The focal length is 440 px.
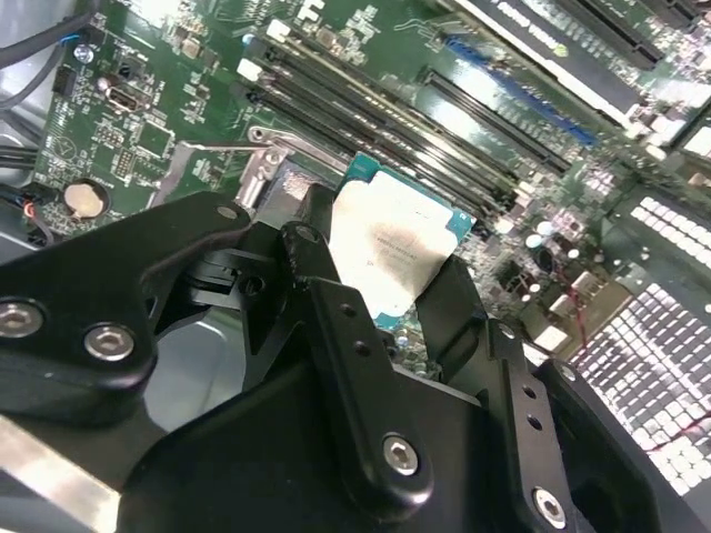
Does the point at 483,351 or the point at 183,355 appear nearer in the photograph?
the point at 483,351

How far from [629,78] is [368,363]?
0.729ft

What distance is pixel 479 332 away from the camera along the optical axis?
120 mm

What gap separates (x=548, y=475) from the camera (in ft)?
0.242

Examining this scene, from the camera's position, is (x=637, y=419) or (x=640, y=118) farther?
(x=640, y=118)

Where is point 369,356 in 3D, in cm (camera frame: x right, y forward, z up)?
(0.3, 7.8, -1.6)

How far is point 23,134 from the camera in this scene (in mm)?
238

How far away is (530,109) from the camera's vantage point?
0.731ft

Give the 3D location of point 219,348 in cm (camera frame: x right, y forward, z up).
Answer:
(-8.2, 26.8, -5.1)

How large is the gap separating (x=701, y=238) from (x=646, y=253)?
4.2 cm

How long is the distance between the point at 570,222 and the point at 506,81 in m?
0.091

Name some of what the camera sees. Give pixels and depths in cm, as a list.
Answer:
- cpu [394,250]: 14.5 cm

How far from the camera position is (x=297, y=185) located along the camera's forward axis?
23.8 centimetres

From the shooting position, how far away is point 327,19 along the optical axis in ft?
0.667

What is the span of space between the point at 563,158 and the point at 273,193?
15.8 centimetres

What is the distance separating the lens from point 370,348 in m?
0.080

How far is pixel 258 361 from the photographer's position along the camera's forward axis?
99 mm

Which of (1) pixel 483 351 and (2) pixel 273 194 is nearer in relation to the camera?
(1) pixel 483 351
